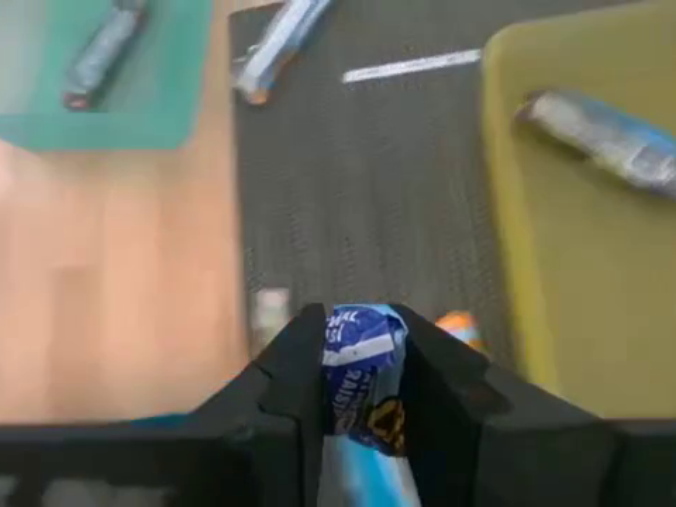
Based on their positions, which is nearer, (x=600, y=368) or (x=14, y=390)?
(x=600, y=368)

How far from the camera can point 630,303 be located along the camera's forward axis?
0.293 meters

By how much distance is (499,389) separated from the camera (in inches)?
2.60

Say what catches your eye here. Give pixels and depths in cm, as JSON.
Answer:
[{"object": "blue granola bar", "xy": [362, 369], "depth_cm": 8.9}]

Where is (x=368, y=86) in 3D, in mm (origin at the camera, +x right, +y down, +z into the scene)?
(23, -130, 355)

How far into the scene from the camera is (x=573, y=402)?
0.284m

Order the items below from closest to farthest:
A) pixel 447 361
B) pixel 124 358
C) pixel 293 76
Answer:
pixel 447 361, pixel 124 358, pixel 293 76

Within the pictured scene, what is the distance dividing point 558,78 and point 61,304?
0.403 m

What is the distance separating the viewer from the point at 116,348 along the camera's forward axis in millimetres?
333

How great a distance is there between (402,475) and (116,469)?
10.93 inches

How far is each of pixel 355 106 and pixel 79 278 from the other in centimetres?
25.8

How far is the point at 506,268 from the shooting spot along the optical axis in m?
0.306

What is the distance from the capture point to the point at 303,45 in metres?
0.372

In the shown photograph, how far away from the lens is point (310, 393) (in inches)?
2.87

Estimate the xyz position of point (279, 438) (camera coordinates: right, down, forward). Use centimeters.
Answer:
(-0.7, 2.1, 5.2)

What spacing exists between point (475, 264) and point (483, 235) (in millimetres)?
20

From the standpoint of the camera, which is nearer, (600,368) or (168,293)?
(600,368)

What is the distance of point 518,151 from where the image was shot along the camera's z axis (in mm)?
324
